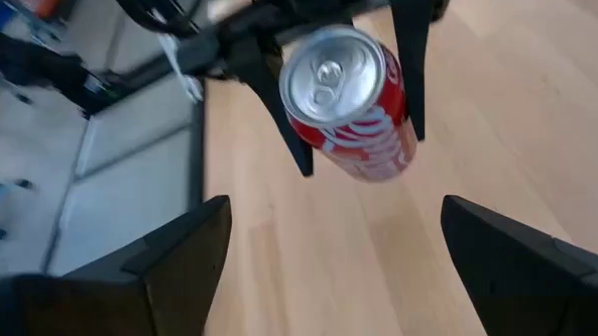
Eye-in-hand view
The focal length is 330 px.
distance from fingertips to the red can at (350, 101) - 7cm
